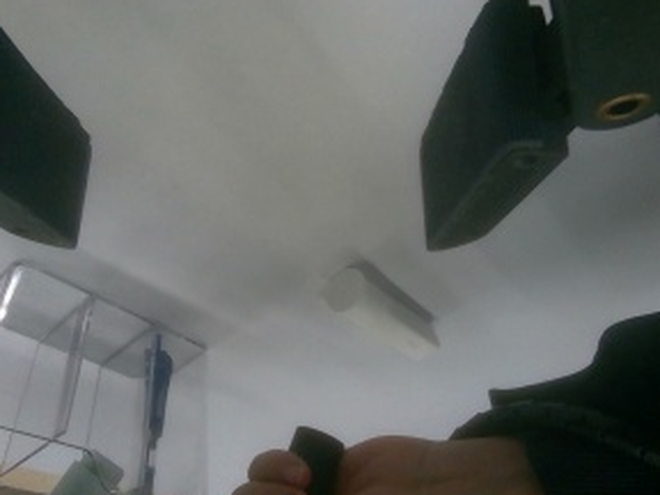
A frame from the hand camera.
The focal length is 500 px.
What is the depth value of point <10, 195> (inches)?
3.0 in
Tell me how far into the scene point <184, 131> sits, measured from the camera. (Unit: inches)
8.1 in
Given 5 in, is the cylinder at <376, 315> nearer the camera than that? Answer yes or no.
no
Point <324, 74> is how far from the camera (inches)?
7.9 in
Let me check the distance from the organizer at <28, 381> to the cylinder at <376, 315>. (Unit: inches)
6.9 in
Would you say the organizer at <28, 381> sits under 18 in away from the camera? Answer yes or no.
yes
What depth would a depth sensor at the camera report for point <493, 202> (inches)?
3.1 in
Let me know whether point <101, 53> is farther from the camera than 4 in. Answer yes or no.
yes
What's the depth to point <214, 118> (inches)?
8.1 in
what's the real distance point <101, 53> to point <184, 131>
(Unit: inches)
1.7 in
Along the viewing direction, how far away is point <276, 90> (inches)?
7.9 in
